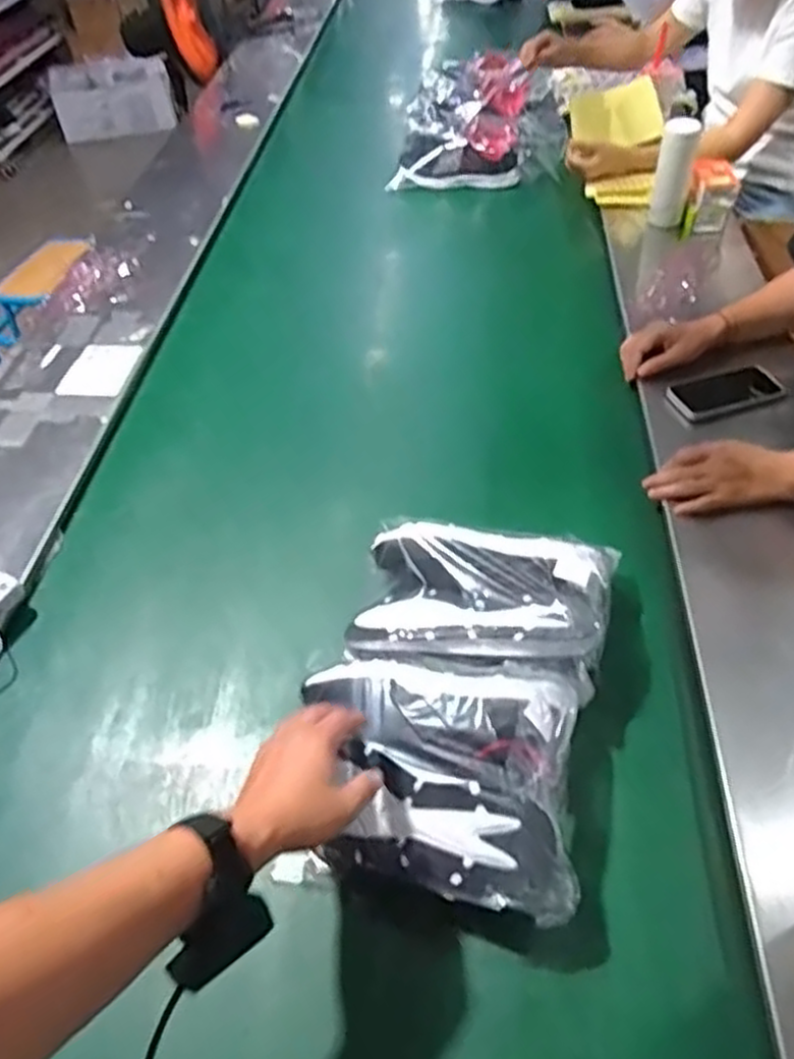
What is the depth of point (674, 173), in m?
1.36
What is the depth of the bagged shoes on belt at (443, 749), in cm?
76.9
